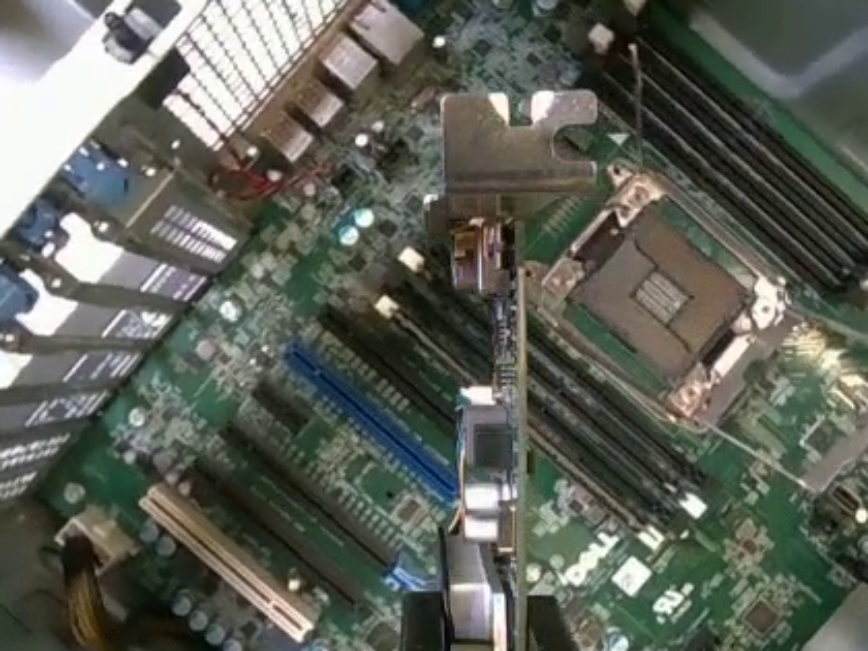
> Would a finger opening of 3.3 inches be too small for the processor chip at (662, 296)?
No.
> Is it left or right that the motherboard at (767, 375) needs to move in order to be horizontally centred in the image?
Left.
